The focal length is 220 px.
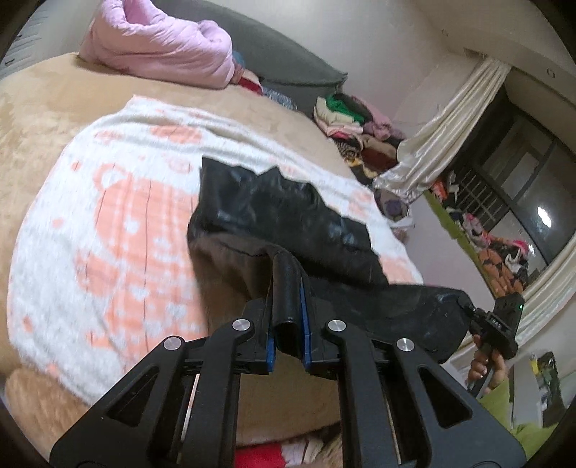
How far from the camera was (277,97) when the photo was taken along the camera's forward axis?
5.683 feet

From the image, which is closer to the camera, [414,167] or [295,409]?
[295,409]

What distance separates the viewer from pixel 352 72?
6.280 feet

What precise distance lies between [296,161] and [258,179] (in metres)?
0.360

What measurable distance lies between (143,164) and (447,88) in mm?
3084

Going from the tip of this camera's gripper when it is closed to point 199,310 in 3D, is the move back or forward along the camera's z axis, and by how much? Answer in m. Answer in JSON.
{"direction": "forward", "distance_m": 0.092}

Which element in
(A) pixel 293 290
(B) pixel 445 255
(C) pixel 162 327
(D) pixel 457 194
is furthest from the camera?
(D) pixel 457 194

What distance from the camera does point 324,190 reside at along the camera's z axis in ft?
2.359

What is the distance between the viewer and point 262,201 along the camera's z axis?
0.377 m

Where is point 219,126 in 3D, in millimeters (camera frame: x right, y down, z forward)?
(-188, -287, 551)

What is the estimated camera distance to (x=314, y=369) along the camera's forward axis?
0.203 ft

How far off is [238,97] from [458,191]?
8.128 feet

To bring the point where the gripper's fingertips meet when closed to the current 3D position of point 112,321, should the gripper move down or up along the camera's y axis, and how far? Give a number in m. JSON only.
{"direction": "down", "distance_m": 0.055}

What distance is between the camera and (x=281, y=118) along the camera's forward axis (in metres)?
1.243

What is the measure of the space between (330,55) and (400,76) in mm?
982

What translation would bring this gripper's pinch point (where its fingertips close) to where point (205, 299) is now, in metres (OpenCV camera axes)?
(-0.095, 0.047, 0.106)

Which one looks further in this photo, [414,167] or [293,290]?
[414,167]

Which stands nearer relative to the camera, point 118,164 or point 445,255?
point 118,164

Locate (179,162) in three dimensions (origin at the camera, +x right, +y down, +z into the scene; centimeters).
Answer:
(-21.1, -13.0, 38.1)

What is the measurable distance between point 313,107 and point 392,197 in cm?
118.3

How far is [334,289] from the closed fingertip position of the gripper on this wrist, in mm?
257

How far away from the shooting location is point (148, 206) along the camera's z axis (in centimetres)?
27.5

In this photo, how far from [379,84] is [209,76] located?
2137 mm

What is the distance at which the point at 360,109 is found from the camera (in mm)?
1725

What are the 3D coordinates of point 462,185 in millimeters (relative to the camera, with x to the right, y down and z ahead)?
(2109, -528, 1991)

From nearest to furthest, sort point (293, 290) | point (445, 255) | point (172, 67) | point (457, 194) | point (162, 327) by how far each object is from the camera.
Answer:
point (293, 290)
point (162, 327)
point (172, 67)
point (445, 255)
point (457, 194)

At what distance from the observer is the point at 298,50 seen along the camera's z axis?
1.613 metres
